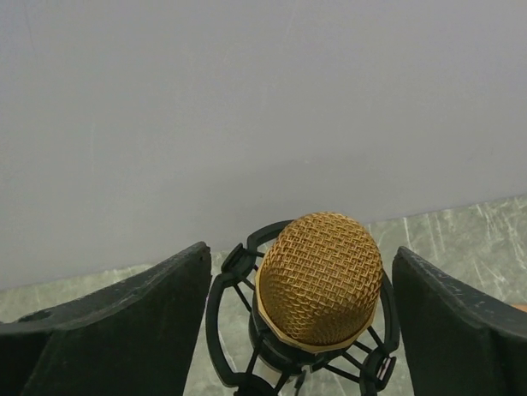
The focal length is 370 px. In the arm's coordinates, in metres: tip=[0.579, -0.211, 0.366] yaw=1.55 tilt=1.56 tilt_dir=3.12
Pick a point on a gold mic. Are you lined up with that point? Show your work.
Gold mic: at (318, 278)
Spot straight below the gripper: (301, 251)
Offset right in the picture: about 0.002 m
Offset up in the picture: about -0.021 m
Picture right, in the arm's axes = (cos(yaw), sin(yaw)) = (cos(1.55), sin(1.55)) = (0.021, 1.000)
Picture up, in the arm's axes = (-sin(yaw), cos(yaw)) = (-1.000, 0.021)
Move = offset right * picture right + offset up * picture up = 0.002 * (0.021, 1.000) + (-0.021) * (-1.000, 0.021) = (0.021, 0.002) m
New position = tip + move = (0.579, -0.211) + (0.021, 0.002) = (0.600, -0.209) m
Distance to move = sqrt(0.021^2 + 0.002^2) = 0.021 m
Lined up (within 0.02 m)? 0.021 >= 0.02, so no
